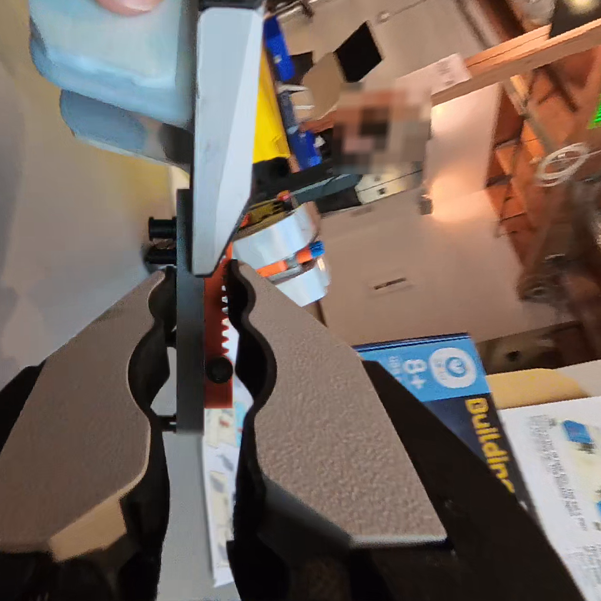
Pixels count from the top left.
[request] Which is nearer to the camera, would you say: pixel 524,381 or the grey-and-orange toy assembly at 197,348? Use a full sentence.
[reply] Of pixel 524,381 and the grey-and-orange toy assembly at 197,348, the shallower in depth is the grey-and-orange toy assembly at 197,348.
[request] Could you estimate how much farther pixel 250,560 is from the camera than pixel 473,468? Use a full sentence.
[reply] The range offset of pixel 250,560 beyond pixel 473,468 is 23.2 cm.
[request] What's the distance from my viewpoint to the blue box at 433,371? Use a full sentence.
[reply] From the viewpoint of this photo, the blue box at 433,371 is 51.5 cm away.
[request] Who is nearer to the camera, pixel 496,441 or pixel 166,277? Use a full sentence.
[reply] Between pixel 496,441 and pixel 166,277, the one that comes first in depth is pixel 166,277.
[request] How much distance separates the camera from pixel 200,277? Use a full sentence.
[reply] From where the picture was taken, pixel 200,277 is about 13.1 cm away.
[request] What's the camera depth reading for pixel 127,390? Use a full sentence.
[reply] Relative to the camera, pixel 127,390 sits at a depth of 8.3 cm.
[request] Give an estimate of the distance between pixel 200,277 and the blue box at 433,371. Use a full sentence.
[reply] The distance from pixel 200,277 to the blue box at 433,371 is 42.1 cm.
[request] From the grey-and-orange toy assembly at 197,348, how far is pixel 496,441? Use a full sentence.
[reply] From the grey-and-orange toy assembly at 197,348 to pixel 496,441 it is 43.7 cm.
